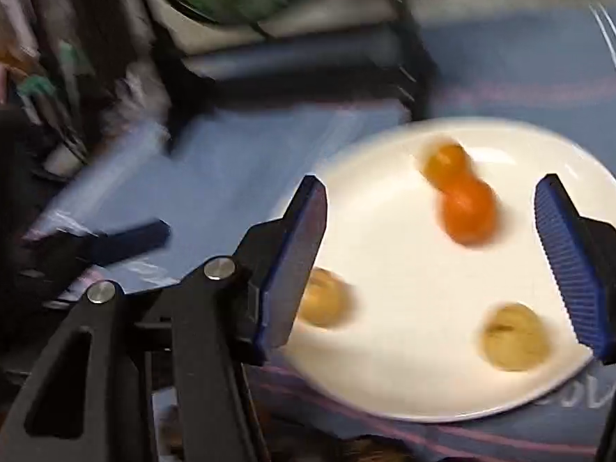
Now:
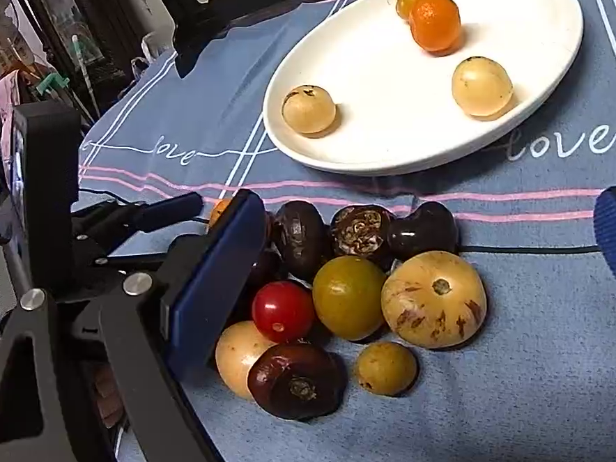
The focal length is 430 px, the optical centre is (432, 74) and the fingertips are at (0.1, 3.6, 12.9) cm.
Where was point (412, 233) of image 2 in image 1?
out of view
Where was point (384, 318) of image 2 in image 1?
out of view
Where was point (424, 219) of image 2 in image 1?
out of view
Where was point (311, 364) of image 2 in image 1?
out of view
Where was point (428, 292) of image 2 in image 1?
out of view
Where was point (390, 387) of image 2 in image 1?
out of view
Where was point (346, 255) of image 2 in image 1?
out of view
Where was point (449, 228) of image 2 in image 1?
out of view
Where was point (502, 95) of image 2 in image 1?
[533, 350]
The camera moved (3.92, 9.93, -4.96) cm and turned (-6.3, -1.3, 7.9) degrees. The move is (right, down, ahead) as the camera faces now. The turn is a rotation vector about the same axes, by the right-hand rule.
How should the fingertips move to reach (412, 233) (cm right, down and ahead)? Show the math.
Match in image 1: out of view, so can't triangulate
Depth ≈ 19.6 cm
Right of the camera ≈ -1.0 cm
Down from the camera ≈ 7.6 cm
From the fingertips = (right, down, depth) - fingertips = (-1.0, 7.6, 19.6) - (0.1, 3.6, 12.9) = (-1.1, 4.0, 6.7) cm
Between the fingers? no
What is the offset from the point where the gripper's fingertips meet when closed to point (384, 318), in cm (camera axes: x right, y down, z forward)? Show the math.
Match in image 1: out of view, so can't triangulate
Depth ≈ 17.7 cm
Right of the camera ≈ -2.3 cm
Down from the camera ≈ 11.4 cm
From the fingertips = (right, down, depth) - fingertips = (-2.3, 11.4, 17.7) - (0.1, 3.6, 12.9) = (-2.4, 7.8, 4.8) cm
Between the fingers? no
